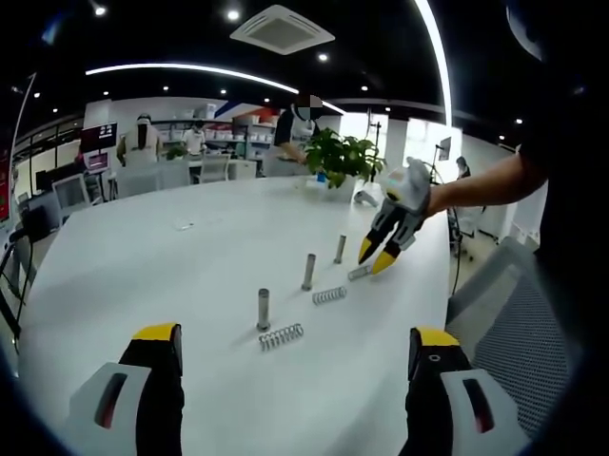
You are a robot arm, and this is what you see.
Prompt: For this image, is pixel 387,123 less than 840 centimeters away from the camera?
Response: Yep.

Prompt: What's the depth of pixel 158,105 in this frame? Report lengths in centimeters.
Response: 303.4 centimeters.

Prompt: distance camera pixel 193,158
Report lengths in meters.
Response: 2.788 meters.

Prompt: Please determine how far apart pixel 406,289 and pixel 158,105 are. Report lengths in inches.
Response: 212.8 inches.

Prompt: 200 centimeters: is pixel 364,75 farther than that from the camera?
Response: Yep.

